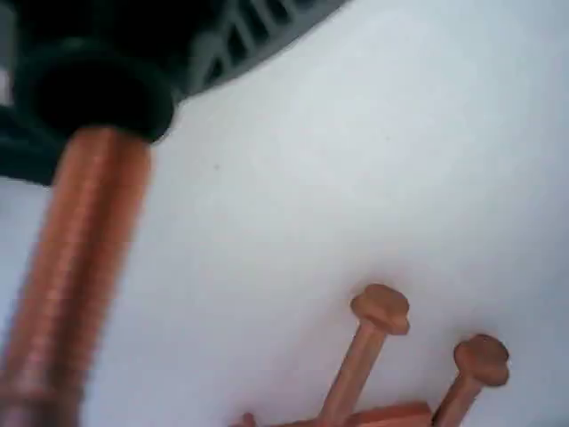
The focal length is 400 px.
From the viewpoint of this photo, the spot at pixel column 512, row 411 is 182 mm away.
